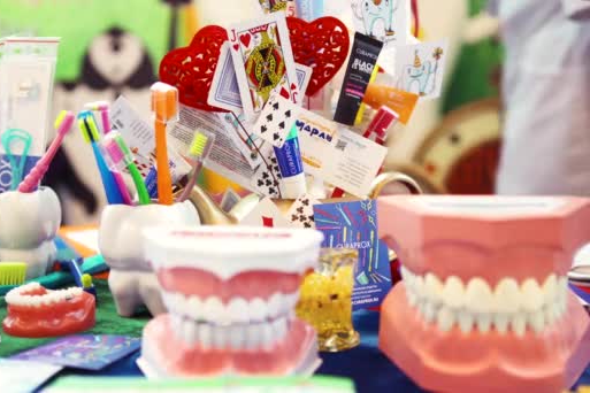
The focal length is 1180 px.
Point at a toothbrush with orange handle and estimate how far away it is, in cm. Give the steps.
Location: (162, 121)
Edges: (163, 83), (163, 203)
Apparent size = 203 − 83 = 120 px
True size ≈ 10.2 cm
Distance from the camera = focal length × true size / apparent size = 1180 × 10.2 / 120 = 100.3 cm
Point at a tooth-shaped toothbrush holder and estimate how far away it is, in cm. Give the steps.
Location: (131, 252)
Edges: (121, 315), (148, 205)
Apparent size = √((148 − 121)² + (315 − 205)²) = 113 px
True size ≈ 9.6 cm
Distance from the camera = focal length × true size / apparent size = 1180 × 9.6 / 113 = 100.2 cm
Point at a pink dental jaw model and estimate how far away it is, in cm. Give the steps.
Location: (230, 302)
Edges: (145, 328), (315, 263)
Apparent size = √((315 − 145)² + (328 − 263)²) = 182 px
True size ≈ 13.0 cm
Distance from the camera = focal length × true size / apparent size = 1180 × 13.0 / 182 = 84.3 cm
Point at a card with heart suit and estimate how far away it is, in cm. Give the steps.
Location: (263, 61)
Edges: (259, 113), (261, 17)
Apparent size = √((261 − 259)² + (113 − 17)²) = 96 px
True size ≈ 8.5 cm
Distance from the camera = focal length × true size / apparent size = 1180 × 8.5 / 96 = 104.5 cm
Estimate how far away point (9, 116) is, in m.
1.144
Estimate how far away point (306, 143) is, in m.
1.078
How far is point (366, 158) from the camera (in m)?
1.075
